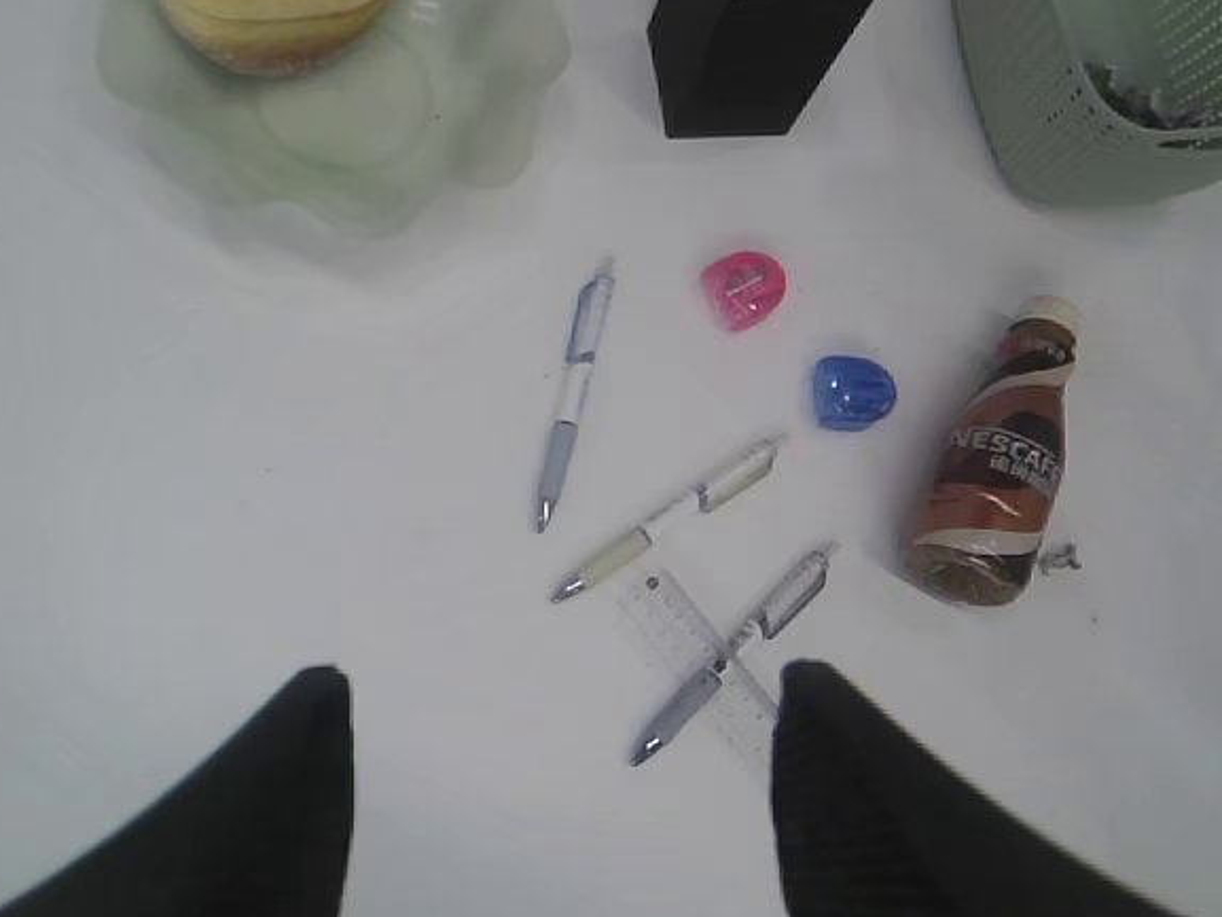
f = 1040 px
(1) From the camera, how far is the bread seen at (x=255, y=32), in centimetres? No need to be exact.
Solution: 49 centimetres
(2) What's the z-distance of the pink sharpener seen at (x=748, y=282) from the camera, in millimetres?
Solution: 535 millimetres
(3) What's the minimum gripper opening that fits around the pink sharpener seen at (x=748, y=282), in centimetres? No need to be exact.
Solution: 4 centimetres
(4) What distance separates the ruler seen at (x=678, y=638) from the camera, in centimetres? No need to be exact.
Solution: 49 centimetres
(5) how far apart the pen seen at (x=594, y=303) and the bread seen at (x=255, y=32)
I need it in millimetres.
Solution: 202 millimetres
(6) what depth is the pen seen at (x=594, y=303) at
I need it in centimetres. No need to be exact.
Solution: 53 centimetres
